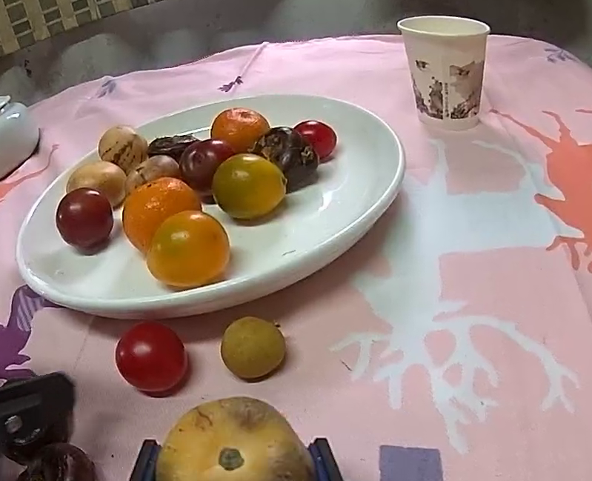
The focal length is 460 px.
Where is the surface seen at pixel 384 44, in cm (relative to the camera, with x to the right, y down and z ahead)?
(11.4, -24.8, 52.9)

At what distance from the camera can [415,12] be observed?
918 mm

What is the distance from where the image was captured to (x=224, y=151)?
286 mm

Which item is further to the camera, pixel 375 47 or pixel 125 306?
pixel 375 47

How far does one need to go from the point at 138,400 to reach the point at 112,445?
2.5 cm

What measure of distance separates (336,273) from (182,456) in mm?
156

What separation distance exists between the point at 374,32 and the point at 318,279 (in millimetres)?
903

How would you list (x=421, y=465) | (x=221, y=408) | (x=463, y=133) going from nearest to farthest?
(x=221, y=408) → (x=421, y=465) → (x=463, y=133)

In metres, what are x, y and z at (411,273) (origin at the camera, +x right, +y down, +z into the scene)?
(0.059, 0.015, 0.227)

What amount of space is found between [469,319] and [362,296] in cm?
5.4

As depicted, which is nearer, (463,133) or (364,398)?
(364,398)

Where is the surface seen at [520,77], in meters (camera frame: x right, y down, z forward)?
(0.238, -0.182, 0.422)

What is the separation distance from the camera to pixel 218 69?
54.8cm

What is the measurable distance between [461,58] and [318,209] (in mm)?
165

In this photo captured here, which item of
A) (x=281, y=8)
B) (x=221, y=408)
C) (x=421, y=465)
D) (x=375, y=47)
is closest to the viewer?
(x=221, y=408)

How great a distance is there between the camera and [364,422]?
0.544 feet

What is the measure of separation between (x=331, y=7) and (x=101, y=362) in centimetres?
95.9

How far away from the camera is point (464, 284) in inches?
8.43

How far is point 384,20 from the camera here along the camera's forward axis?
0.942m

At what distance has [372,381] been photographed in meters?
0.181

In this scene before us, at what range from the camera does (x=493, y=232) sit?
0.239 m

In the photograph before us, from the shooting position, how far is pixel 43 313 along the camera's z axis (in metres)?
0.240
